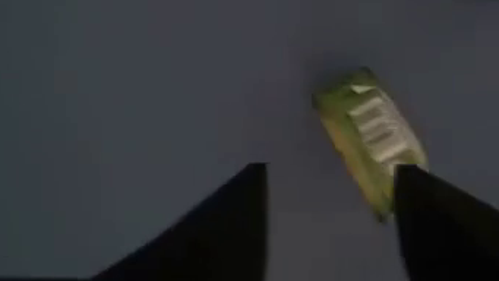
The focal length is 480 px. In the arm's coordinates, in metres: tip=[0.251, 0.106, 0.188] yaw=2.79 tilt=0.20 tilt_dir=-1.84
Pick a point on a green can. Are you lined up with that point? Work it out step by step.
Green can: pixel (366, 141)
Going straight down, the gripper lands at: (317, 94)
Error right in the image ~ 0.022 m
Error up in the image ~ -0.019 m
Image right, in the arm's axes = (cos(yaw), sin(yaw)) = (cos(2.79), sin(2.79)) = (-0.939, 0.344)
Image up, in the arm's axes = (-sin(yaw), cos(yaw)) = (-0.344, -0.939)
Move = error right * image right + error up * image up = 0.022 * (-0.939, 0.344) + (-0.019) * (-0.344, -0.939) = (-0.014, 0.025) m
Target = tip + move = (0.251, 0.106) + (-0.014, 0.025) = (0.237, 0.131) m
Distance to move = sqrt((-0.014)**2 + 0.025**2) = 0.029 m
Lined up (within 0.02 m)? 0.029 >= 0.02, so no
